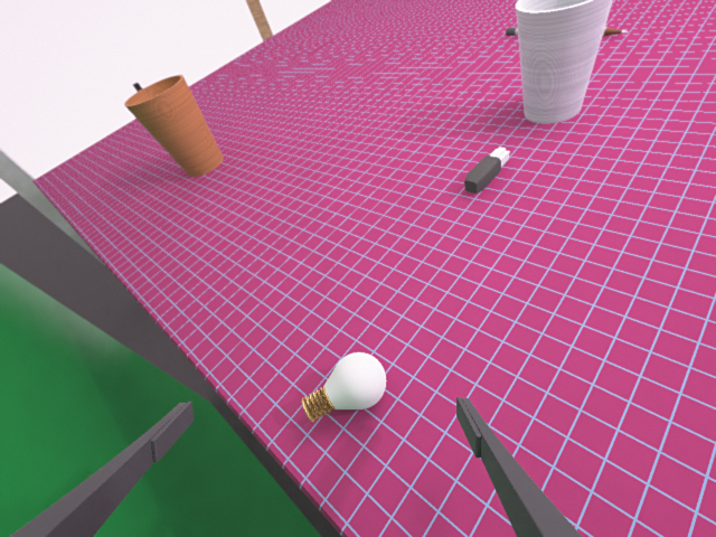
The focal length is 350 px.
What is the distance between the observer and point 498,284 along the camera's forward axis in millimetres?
221

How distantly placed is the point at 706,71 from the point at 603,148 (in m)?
0.132

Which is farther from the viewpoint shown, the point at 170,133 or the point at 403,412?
the point at 170,133

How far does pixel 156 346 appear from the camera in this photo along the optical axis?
142.9 cm

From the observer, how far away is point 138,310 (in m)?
1.619

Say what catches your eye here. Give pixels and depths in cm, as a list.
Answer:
- cup (557, 54): 27.0 cm
- bulb (348, 386): 17.6 cm
- plug (486, 170): 27.5 cm

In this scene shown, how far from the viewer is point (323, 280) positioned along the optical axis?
0.268m

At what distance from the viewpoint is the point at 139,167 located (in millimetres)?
547

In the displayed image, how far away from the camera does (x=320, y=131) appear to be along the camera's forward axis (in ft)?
1.454

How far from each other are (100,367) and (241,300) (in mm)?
526

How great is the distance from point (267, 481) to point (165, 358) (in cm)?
73.8

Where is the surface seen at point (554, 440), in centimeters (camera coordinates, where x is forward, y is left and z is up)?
(15.9, -8.8, -7.7)

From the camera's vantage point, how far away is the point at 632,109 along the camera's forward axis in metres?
0.296

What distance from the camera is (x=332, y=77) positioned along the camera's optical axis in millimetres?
561

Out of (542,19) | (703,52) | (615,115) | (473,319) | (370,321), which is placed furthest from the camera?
(703,52)

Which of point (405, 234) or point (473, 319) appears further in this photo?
point (405, 234)

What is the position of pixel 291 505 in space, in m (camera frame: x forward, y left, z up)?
(0.867, 0.163, -0.579)

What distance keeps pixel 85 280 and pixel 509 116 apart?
7.508ft
